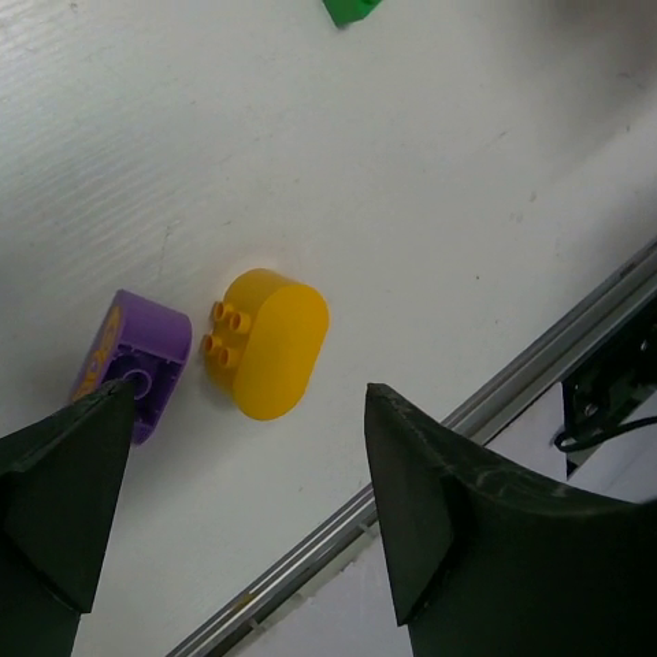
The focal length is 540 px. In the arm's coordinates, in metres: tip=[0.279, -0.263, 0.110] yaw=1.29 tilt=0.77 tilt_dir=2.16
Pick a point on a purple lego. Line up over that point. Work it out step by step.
Purple lego: at (141, 348)
Going straight down, the gripper lands at: (150, 324)
Gap right in the picture ≈ -0.005 m
Gap up in the picture ≈ -0.008 m
Picture right, in the arm's axes = (cos(yaw), sin(yaw)) = (cos(1.29), sin(1.29)) = (0.277, 0.961)
Picture up, in the arm's axes = (-sin(yaw), cos(yaw)) = (-0.961, 0.277)
Move = gap right × picture right + gap up × picture up = -0.005 × (0.277, 0.961) + (-0.008) × (-0.961, 0.277) = (0.006, -0.007) m
Target = tip + move = (0.279, -0.263) + (0.006, -0.007) = (0.285, -0.270) m
Distance to move = √(0.006² + (-0.007)²) = 0.009 m
Lined up to begin with (within 0.02 m)? 0.009 < 0.02, so yes
